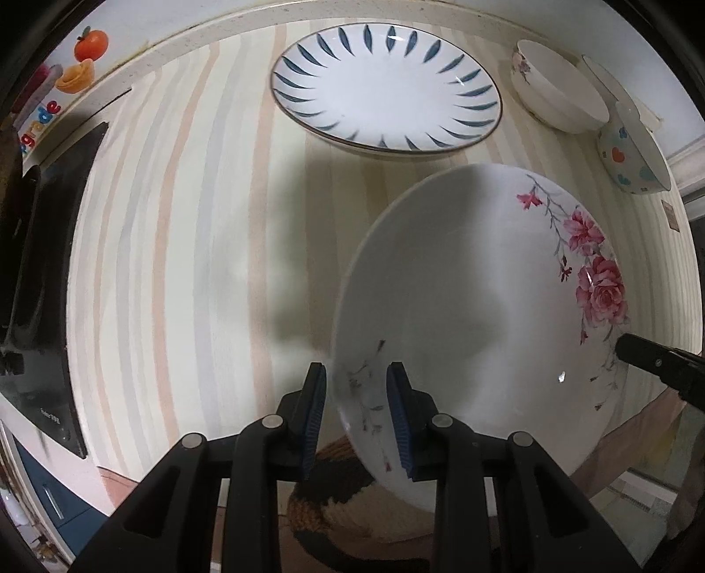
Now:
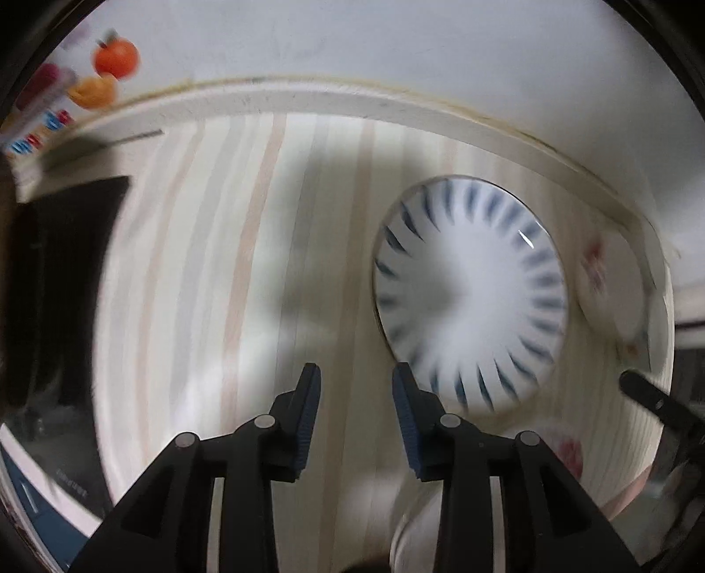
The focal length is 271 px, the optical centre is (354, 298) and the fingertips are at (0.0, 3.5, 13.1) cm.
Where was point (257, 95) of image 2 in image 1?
[193, 35]
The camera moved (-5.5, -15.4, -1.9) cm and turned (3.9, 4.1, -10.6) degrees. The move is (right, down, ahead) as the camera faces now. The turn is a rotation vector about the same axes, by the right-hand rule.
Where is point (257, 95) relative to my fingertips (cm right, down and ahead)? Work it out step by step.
In image 1: (193, 35)
Lens distortion: too large to triangulate
Depth ≈ 19.7 cm
Right of the camera ≈ -9.6 cm
Down from the camera ≈ -19.9 cm
From the fingertips = (right, down, depth) − fingertips = (-9.6, -19.9, 19.7) − (0.0, 3.5, 13.1) = (-9.6, -23.4, 6.6) cm
If I closed now, would that point be between the fingertips? no
